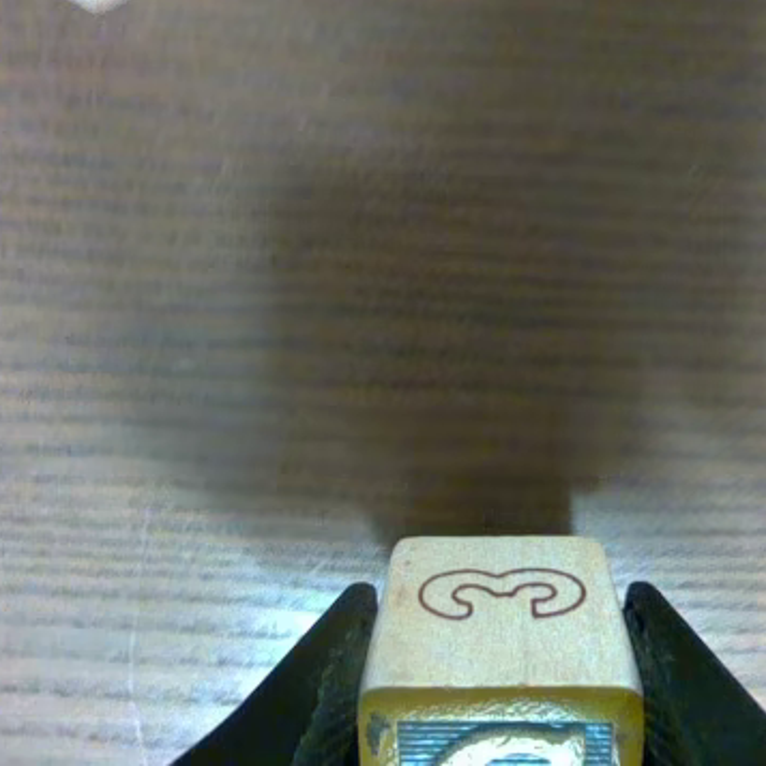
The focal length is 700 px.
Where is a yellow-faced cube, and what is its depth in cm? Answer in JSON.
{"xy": [498, 672], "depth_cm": 7.2}
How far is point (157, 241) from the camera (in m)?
0.104
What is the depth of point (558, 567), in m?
0.089
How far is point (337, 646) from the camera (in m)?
0.077
